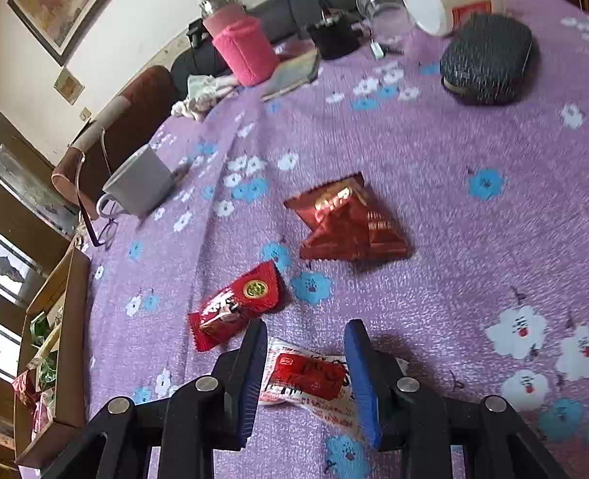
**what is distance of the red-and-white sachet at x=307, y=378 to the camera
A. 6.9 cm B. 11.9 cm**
B.

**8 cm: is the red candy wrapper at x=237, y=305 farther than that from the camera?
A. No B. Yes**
B.

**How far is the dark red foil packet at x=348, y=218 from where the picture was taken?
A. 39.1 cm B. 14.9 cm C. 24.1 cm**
B.

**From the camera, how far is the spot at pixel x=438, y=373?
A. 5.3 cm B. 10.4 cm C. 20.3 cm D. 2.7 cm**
B.

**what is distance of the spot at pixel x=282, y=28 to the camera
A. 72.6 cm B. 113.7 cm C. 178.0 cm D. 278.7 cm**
B.

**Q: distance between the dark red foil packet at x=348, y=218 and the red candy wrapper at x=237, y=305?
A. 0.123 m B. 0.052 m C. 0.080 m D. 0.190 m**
C.

